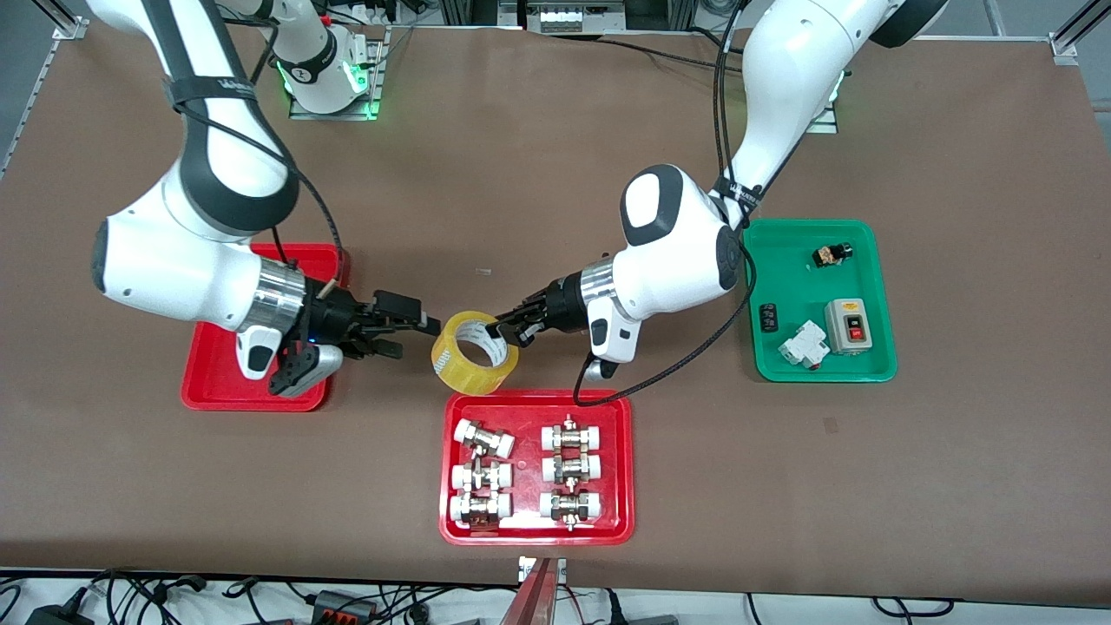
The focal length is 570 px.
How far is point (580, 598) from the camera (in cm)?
95.8
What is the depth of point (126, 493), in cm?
101.1
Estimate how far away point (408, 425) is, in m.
1.048
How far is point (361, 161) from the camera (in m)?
1.233
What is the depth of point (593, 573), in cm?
96.1
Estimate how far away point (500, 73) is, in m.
1.295
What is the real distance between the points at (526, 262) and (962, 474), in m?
0.893
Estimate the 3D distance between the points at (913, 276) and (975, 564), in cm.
53.4
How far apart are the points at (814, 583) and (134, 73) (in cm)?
176.7
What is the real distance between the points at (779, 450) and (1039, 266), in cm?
68.0
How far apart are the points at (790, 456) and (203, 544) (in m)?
1.045
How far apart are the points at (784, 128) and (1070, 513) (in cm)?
91.9
